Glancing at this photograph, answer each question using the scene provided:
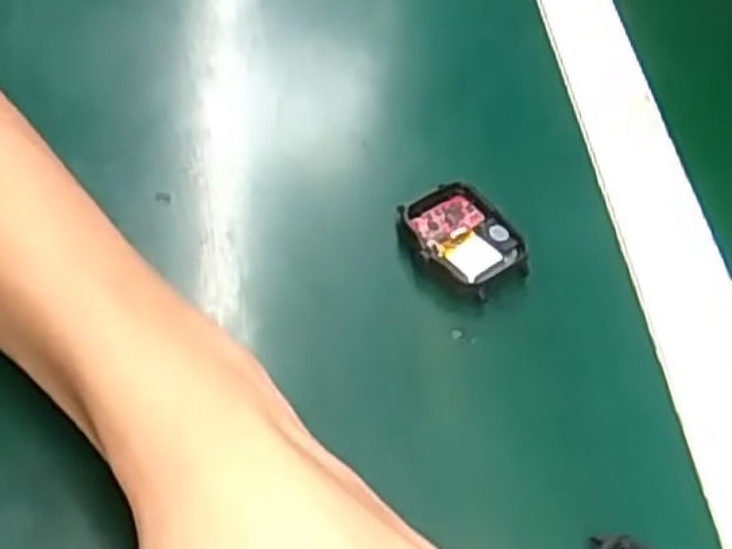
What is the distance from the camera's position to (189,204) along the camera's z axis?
33.7 cm

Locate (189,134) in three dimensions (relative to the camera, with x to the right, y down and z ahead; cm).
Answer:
(-7.6, -6.0, 36.7)

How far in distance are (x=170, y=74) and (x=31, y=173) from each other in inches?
4.93

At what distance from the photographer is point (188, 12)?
0.404 metres

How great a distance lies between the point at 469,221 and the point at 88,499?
173mm

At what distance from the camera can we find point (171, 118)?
0.370 metres

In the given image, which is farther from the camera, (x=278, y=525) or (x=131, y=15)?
(x=131, y=15)

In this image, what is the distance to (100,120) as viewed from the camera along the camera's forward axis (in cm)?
35.8

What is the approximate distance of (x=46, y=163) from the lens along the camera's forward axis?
27.8cm

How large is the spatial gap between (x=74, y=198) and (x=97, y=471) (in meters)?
0.084

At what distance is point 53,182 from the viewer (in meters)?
0.272

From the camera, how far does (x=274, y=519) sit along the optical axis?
21.9 cm

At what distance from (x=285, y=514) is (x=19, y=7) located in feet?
0.914

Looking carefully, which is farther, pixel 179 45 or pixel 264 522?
pixel 179 45

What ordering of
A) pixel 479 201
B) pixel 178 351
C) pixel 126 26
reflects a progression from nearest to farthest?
pixel 178 351 < pixel 479 201 < pixel 126 26

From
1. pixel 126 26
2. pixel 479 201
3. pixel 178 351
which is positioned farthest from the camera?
pixel 126 26

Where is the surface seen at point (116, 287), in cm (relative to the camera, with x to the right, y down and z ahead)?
(-7.3, 0.4, 25.3)

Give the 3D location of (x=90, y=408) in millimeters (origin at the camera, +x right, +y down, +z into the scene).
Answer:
(-74, 36, 233)

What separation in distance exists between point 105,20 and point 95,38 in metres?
0.013

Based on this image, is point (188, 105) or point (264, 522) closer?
point (264, 522)

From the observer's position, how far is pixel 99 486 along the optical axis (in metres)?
0.267

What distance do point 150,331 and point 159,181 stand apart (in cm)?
11.1

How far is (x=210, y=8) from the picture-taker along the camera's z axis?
407mm
